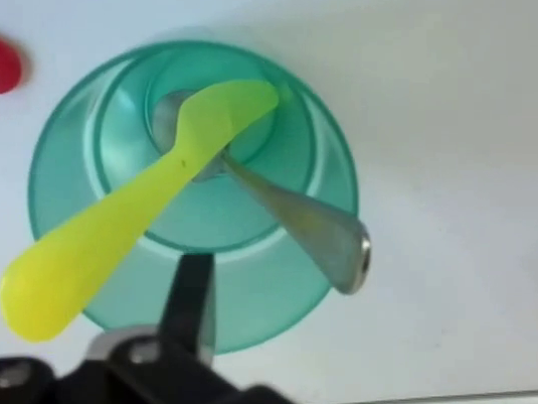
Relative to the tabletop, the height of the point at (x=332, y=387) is 0.000 m.
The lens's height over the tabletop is 0.328 m.
